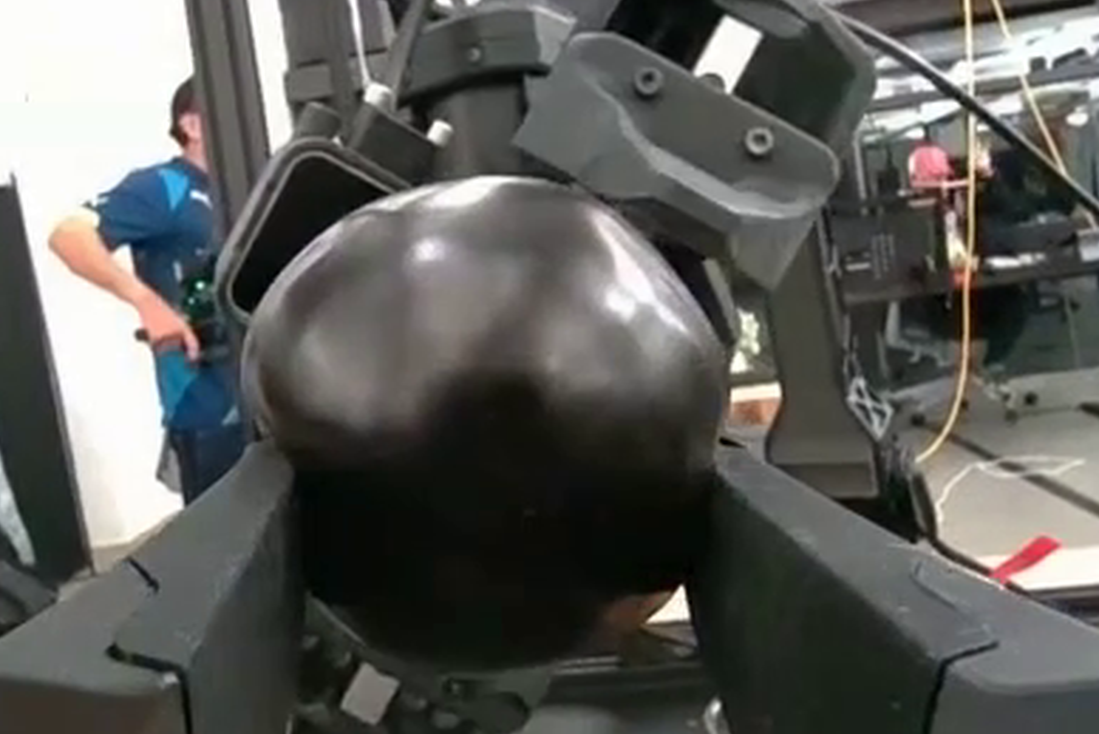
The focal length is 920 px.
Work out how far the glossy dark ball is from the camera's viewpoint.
I'd say 8.6 centimeters.
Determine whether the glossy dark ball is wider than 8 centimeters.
No.
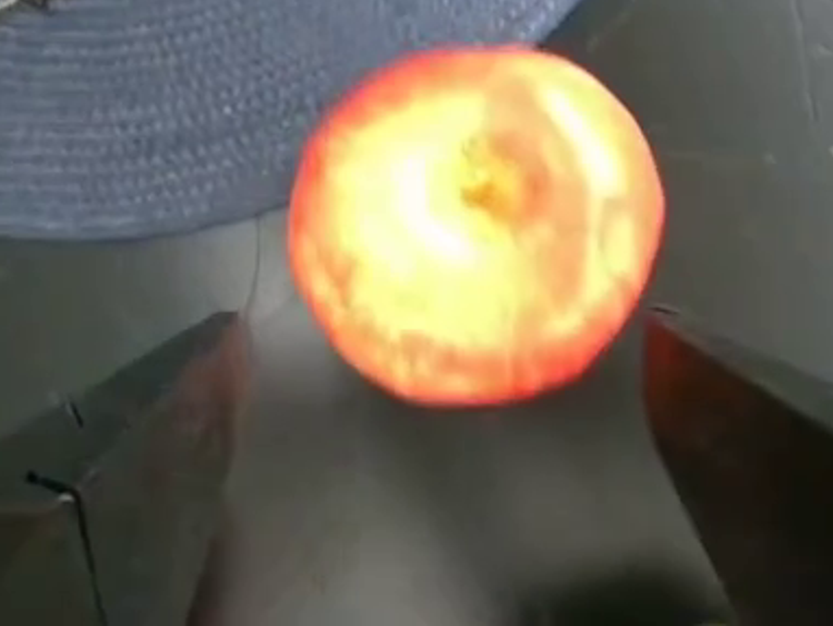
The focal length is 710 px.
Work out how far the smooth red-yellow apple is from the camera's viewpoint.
I'd say 12.1 centimeters.
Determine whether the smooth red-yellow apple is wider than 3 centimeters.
Yes.
